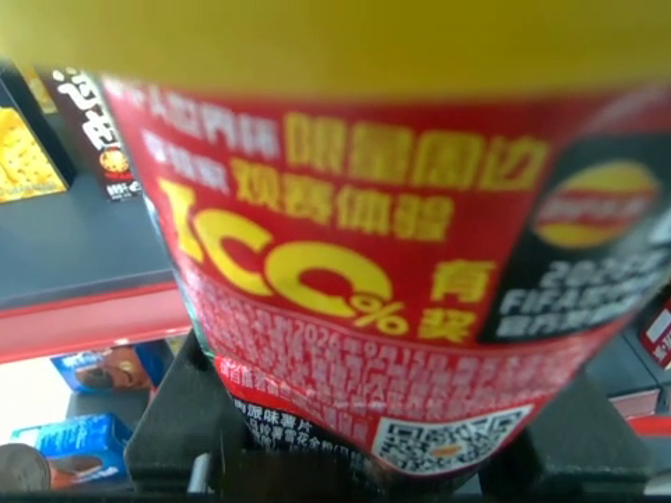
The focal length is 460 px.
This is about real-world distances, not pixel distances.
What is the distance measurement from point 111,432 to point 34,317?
1.241 feet

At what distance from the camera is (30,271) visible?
0.31 meters

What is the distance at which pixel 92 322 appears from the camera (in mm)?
296

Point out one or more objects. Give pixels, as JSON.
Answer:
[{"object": "red chips can", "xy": [364, 238]}]

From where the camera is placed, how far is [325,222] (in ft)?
0.13

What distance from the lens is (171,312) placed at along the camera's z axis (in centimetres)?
30.0

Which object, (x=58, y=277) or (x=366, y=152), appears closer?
(x=366, y=152)

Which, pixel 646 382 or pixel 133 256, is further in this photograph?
pixel 646 382

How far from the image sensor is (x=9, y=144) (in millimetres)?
334

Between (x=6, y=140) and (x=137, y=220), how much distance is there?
0.11 meters

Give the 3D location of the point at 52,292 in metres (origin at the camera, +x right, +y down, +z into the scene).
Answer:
(-0.192, 0.028, 0.300)

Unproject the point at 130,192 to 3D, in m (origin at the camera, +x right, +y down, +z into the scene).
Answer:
(-0.161, -0.047, 0.352)

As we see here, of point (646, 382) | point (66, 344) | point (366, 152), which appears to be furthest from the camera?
point (646, 382)

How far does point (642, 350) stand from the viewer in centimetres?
68.7

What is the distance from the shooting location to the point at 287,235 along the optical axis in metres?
0.04

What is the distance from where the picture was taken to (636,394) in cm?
65.1
